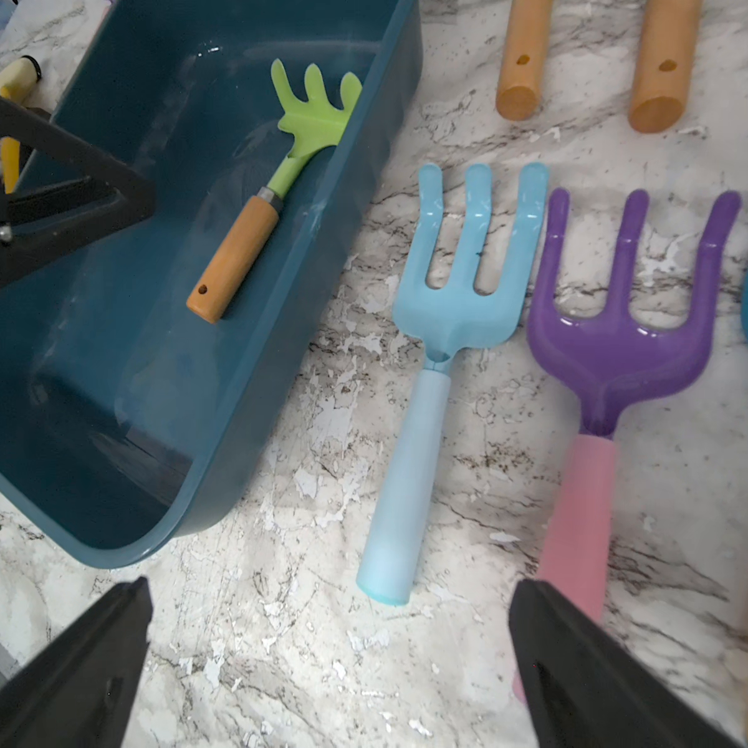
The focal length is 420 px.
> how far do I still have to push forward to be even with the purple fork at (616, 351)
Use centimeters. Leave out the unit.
10.8
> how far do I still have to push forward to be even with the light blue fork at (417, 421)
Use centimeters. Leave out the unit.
10.8
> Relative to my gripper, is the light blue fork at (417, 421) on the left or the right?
right
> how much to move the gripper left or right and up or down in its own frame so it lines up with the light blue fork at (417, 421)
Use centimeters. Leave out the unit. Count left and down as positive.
(-4.6, 2.2)
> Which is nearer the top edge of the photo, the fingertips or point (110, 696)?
the fingertips
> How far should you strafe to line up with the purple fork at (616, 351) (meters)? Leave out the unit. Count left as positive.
-0.131
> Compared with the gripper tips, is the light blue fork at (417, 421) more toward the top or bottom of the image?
top
